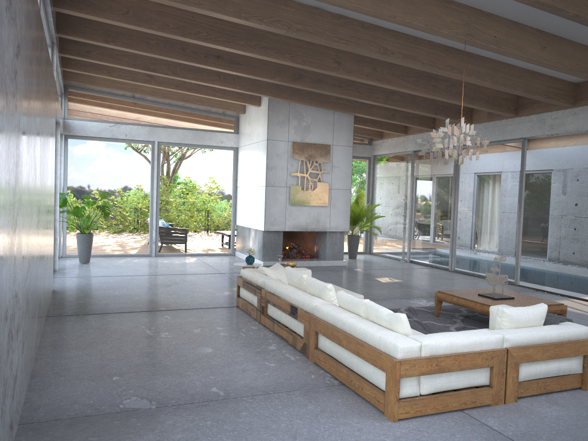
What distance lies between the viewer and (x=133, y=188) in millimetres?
11707

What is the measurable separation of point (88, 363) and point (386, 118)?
330 inches

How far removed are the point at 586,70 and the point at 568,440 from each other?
5.27 metres

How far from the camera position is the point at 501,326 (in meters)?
4.10

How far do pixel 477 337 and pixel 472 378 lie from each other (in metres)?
0.30

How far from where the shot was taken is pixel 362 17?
6586 millimetres

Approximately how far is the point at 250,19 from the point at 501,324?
14.4 feet

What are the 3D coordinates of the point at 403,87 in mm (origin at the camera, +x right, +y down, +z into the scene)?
(1800, -2187, 8378)

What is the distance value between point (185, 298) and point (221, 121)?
6274 mm

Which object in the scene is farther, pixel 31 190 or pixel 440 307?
pixel 440 307

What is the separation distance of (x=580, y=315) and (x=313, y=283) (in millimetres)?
4287

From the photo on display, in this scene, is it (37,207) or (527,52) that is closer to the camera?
(37,207)

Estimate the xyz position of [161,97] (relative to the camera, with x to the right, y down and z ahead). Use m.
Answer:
(-2.93, -2.73, 11.28)

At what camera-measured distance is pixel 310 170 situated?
36.1 ft

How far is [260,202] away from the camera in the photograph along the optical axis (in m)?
10.9

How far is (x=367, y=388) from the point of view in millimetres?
3742

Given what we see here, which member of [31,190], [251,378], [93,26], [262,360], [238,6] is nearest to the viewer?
[31,190]

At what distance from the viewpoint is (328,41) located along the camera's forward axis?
6523 mm

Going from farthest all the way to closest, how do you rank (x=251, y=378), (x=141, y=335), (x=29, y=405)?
(x=141, y=335), (x=251, y=378), (x=29, y=405)

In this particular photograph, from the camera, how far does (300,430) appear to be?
10.7 ft

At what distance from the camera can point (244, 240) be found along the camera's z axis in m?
12.1

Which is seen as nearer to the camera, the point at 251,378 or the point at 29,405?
the point at 29,405

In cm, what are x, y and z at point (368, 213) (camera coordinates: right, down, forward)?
(190, -18, 1302)
